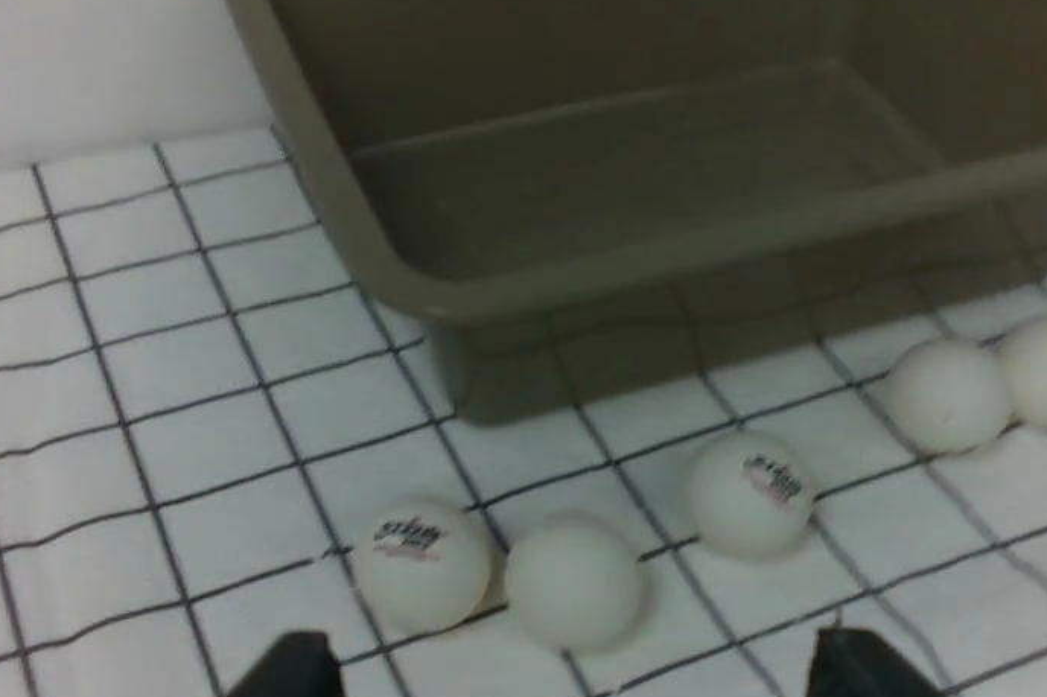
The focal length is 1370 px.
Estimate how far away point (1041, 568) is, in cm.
42.4
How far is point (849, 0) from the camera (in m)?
0.608
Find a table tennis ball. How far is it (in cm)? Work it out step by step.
Pixel: (574, 574)
Opposite edges: (541, 528), (611, 647)
Size in the image = sqrt((611 - 541)^2 + (647 - 528)^2) = 138 px
Actual size: about 3.9 cm
Distance = focal length * actual size / size in the image = 1370 * 3.9 / 138 = 38.7 cm
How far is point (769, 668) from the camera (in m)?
0.395
